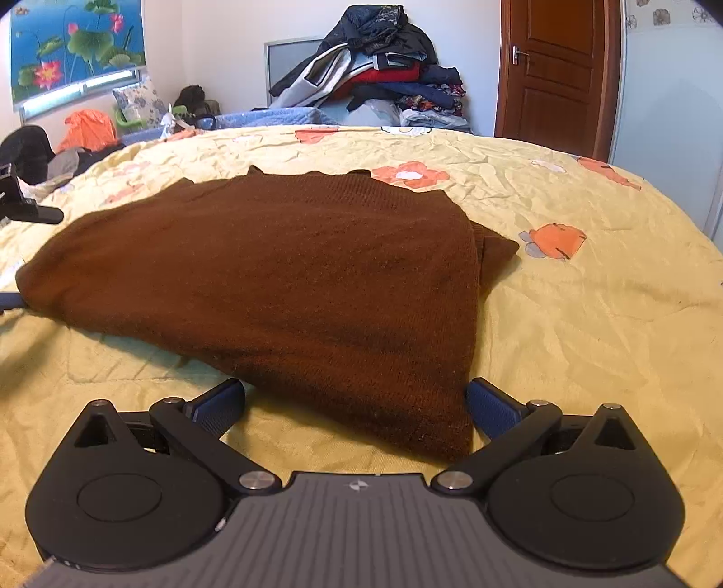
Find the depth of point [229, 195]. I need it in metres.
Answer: 0.326 m
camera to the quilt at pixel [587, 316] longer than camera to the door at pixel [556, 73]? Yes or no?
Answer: no
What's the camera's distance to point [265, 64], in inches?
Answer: 86.3 in
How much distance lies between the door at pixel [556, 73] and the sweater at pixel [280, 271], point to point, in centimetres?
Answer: 264.4 cm
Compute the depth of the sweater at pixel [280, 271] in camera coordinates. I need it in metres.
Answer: 0.202 m
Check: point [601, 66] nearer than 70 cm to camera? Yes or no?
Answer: no
